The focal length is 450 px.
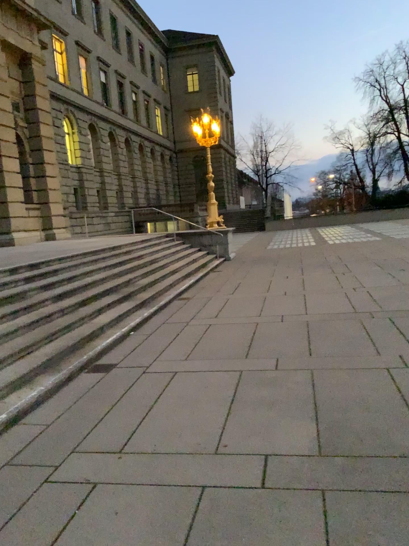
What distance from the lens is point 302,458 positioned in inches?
122

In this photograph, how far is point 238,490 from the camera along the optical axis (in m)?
2.81

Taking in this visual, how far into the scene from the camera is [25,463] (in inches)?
133

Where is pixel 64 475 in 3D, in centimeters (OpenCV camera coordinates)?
(-97, 145, 315)

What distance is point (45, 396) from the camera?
4551mm

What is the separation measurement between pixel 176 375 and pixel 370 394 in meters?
1.99

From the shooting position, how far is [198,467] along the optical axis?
312cm

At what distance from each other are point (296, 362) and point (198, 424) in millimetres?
1602

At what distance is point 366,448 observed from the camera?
3.15 metres

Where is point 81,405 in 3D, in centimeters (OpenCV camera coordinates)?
(-117, 132, 433)

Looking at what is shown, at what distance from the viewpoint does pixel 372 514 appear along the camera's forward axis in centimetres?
249

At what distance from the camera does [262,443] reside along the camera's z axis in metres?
3.35

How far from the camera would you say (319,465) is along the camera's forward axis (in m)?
3.00

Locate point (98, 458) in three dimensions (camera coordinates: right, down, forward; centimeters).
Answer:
(-78, 141, 334)
